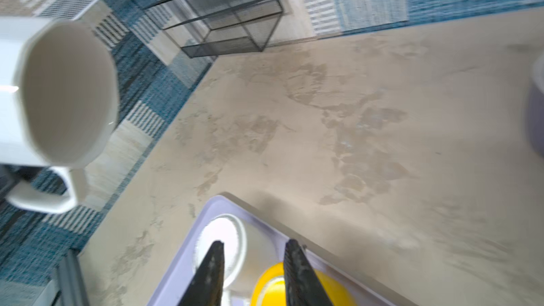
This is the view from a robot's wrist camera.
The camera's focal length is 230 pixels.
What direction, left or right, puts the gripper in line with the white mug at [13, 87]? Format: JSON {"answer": "left"}
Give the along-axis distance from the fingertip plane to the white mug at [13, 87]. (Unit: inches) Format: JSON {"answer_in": 1.5}
